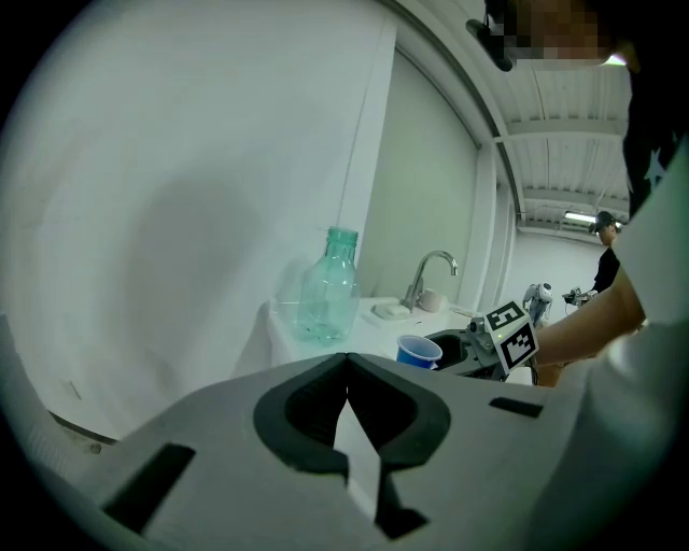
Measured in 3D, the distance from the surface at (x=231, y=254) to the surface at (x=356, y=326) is 14.5in.
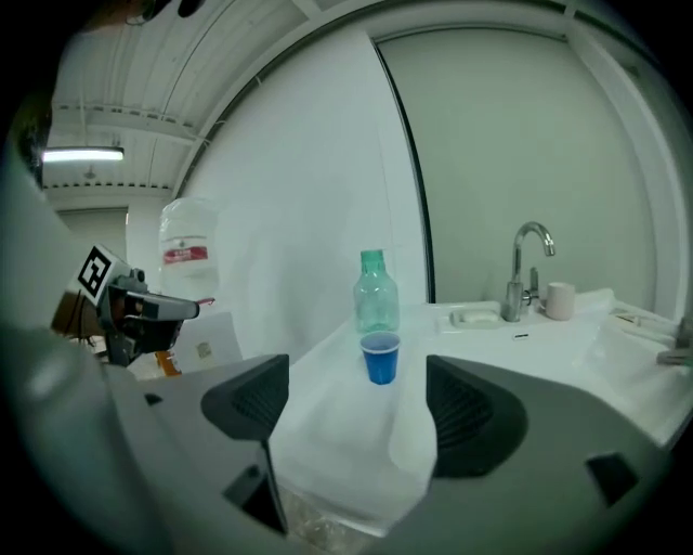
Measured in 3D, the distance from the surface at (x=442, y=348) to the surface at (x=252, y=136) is 60.9in.
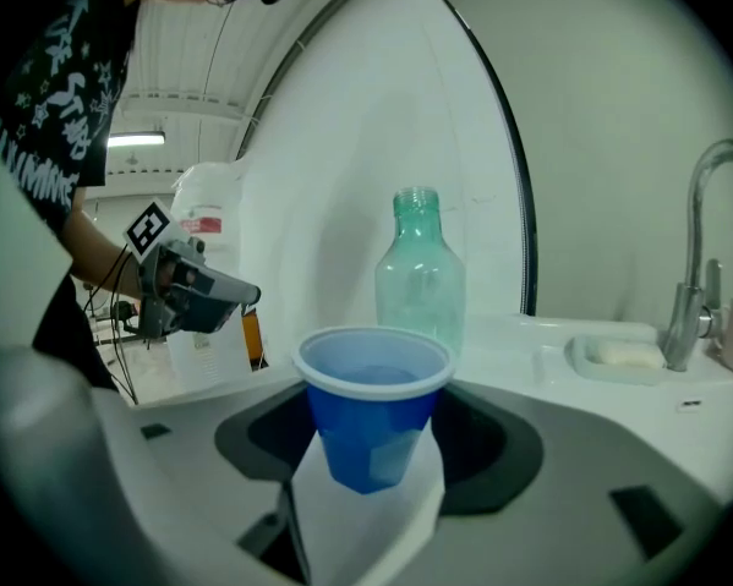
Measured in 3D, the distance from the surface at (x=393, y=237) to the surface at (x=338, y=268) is 8.8in.
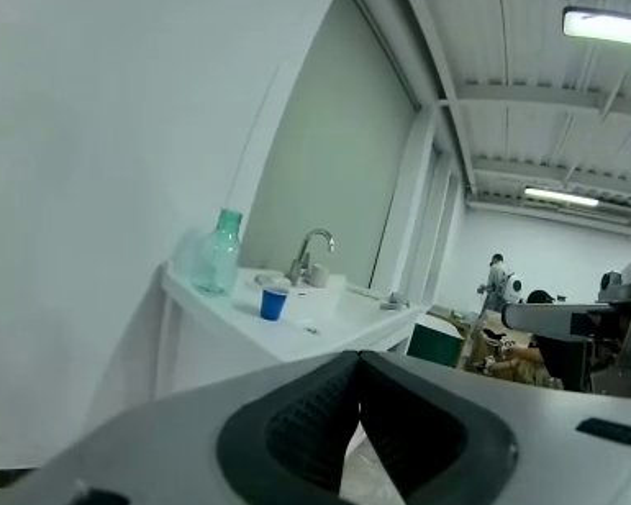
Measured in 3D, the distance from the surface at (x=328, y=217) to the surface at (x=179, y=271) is 37.5in.
